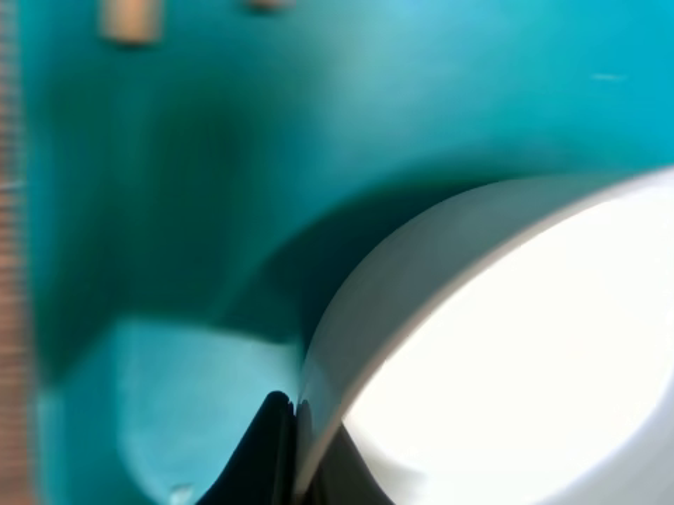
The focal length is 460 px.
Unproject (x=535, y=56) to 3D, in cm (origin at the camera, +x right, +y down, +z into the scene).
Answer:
(4.2, -4.1, 9.9)

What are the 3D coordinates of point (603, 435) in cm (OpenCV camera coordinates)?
(7.6, 5.3, 13.6)

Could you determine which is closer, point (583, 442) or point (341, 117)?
point (341, 117)

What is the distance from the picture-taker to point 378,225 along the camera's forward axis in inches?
4.13

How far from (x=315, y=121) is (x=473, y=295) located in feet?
0.183

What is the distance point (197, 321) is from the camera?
0.104 metres

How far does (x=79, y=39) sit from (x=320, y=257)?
6.5cm

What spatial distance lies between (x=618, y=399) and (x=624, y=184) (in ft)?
0.203

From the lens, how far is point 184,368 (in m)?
0.107

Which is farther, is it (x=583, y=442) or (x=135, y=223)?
(x=583, y=442)

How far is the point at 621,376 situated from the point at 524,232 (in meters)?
0.058

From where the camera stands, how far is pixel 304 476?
0.069 meters

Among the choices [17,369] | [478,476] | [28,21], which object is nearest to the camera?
[28,21]

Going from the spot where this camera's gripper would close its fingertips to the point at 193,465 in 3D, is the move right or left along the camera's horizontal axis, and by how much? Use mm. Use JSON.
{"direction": "left", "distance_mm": 28}

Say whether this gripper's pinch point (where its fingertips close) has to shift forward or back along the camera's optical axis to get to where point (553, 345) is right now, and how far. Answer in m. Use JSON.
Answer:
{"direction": "forward", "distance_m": 0.029}

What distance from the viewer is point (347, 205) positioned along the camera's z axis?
0.102 m

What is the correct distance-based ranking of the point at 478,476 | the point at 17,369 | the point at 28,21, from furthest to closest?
the point at 478,476
the point at 17,369
the point at 28,21

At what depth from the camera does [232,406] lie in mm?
112

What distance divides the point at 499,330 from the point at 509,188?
35 mm

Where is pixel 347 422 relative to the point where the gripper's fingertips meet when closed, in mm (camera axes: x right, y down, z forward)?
(12, 9, 21)

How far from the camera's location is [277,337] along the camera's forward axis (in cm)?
10.9

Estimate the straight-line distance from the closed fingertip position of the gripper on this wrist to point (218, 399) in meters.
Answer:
0.026

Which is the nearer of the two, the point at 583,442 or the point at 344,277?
the point at 344,277

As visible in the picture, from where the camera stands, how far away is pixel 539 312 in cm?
12.0

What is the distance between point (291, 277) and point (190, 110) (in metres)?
0.042

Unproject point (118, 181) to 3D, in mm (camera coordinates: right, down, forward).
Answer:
(-45, -15, 91)

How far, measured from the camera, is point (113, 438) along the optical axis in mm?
109
